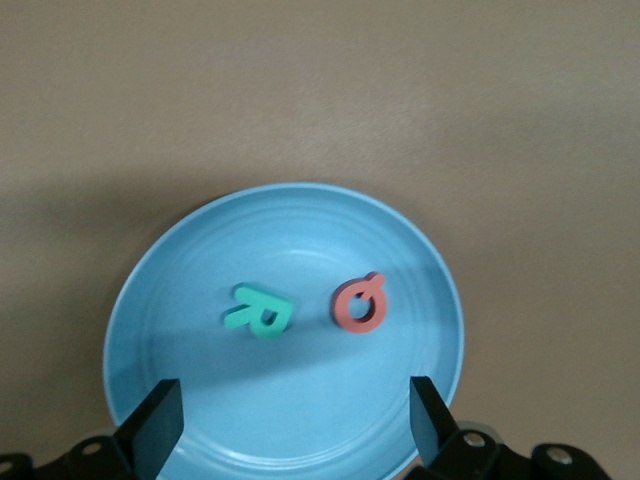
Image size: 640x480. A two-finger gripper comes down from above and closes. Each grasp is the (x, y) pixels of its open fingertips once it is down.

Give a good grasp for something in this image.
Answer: [[244, 348], [273, 272]]

